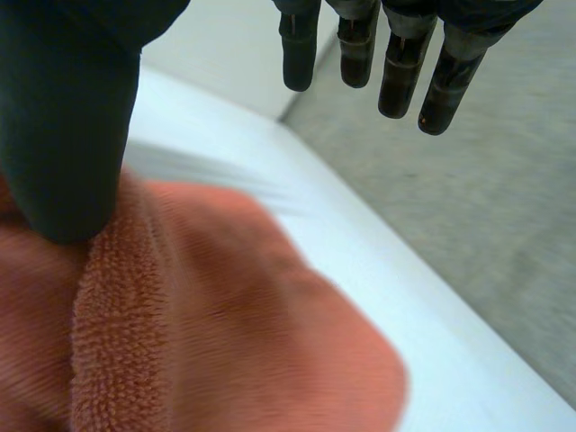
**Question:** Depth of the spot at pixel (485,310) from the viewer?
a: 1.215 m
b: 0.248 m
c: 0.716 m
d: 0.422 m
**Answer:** c

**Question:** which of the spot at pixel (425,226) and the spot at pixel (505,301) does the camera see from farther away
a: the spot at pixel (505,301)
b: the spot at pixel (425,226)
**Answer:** b

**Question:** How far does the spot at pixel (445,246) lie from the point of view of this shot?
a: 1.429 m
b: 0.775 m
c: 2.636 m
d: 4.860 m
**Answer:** b

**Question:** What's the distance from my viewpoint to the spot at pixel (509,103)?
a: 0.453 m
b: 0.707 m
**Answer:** b

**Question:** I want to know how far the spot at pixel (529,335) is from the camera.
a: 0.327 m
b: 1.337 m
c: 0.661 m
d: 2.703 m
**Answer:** c

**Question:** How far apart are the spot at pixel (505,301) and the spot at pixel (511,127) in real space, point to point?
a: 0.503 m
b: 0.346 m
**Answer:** b

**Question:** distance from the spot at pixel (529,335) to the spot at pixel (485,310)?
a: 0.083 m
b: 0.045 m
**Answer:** a

